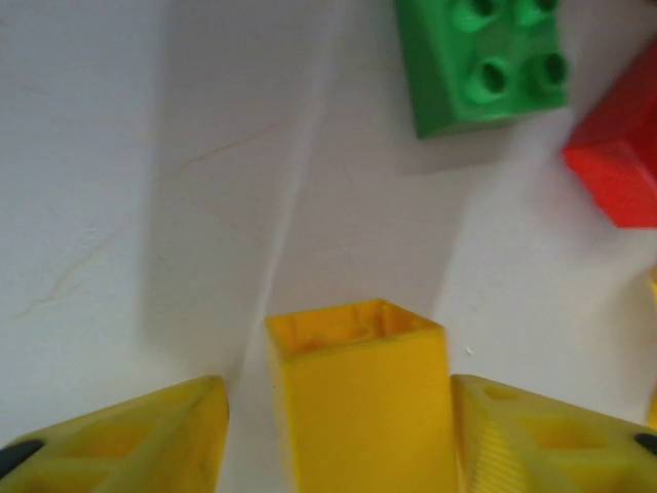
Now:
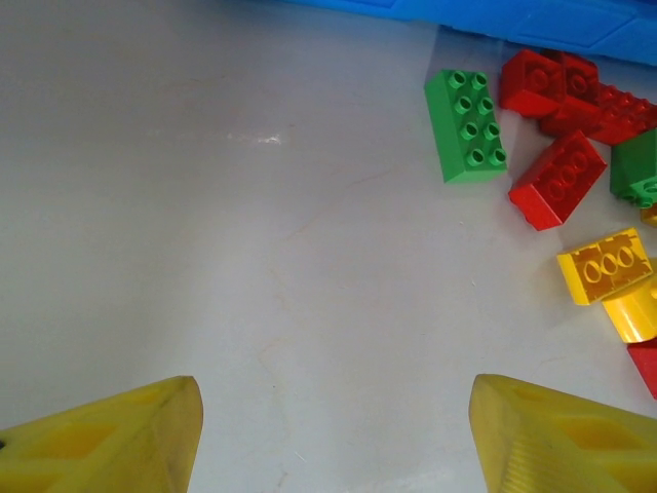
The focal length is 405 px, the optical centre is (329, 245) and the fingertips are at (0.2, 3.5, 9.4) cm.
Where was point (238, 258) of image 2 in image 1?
out of view
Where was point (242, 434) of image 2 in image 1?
out of view
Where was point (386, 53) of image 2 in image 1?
out of view
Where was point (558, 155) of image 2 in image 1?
out of view
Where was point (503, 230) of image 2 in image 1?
[544, 227]
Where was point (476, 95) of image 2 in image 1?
out of view
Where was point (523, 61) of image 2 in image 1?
out of view
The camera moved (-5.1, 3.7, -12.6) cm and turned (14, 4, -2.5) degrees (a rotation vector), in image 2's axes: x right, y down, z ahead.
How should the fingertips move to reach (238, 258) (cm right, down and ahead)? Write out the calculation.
In image 1: out of view, so can't triangulate
Depth ≈ 19.1 cm
Right of the camera = (x − centre x) × depth ÷ focal length = (238 − 329) × 19.1 ÷ 405 = -4.3 cm
Down from the camera = (y − centre y) × depth ÷ focal length = (258 − 245) × 19.1 ÷ 405 = 0.6 cm
Offset = (right, down, depth) − fingertips = (-4.3, 0.6, 19.1) − (0.2, 3.5, 9.4) = (-4.5, -2.9, 9.7) cm
Between the fingers? no
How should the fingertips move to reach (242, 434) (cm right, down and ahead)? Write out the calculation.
In image 1: out of view, so can't triangulate
Depth ≈ 17.6 cm
Right of the camera = (x − centre x) × depth ÷ focal length = (242 − 329) × 17.6 ÷ 405 = -3.8 cm
Down from the camera = (y − centre y) × depth ÷ focal length = (434 − 245) × 17.6 ÷ 405 = 8.2 cm
Offset = (right, down, depth) − fingertips = (-3.8, 8.2, 17.6) − (0.2, 3.5, 9.4) = (-4.0, 4.7, 8.2) cm
Between the fingers? no
